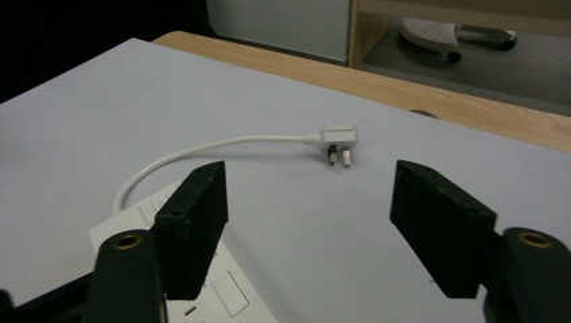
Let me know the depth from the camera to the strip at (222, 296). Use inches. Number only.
8

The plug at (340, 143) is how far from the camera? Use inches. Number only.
11

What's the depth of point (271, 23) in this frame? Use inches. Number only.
59

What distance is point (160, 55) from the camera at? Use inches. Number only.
20

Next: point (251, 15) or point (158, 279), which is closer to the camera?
point (158, 279)

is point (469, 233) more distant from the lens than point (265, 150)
no

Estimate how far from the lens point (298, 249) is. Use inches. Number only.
9

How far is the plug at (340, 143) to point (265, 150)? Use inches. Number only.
3

